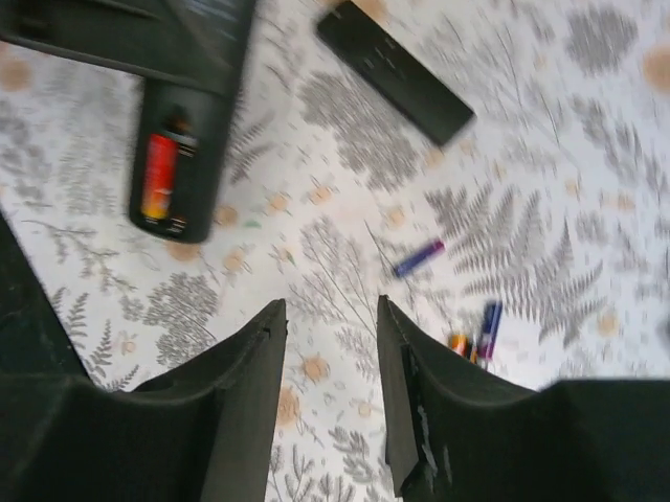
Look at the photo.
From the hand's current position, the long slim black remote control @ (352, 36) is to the right.
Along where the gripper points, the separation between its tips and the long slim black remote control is 0.27 m.
